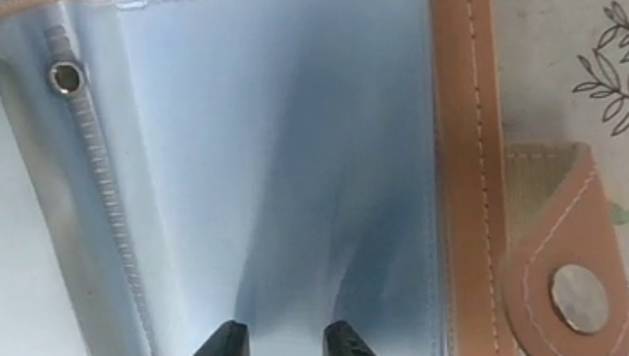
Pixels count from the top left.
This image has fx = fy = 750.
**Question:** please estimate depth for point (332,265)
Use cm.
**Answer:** 14 cm from the camera.

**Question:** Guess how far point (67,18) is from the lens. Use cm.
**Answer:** Approximately 14 cm.

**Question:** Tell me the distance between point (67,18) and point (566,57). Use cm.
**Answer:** About 9 cm.

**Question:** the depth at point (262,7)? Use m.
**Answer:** About 0.13 m from the camera.

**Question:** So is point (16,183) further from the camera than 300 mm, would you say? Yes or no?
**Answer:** No

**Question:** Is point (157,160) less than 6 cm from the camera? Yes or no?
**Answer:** No

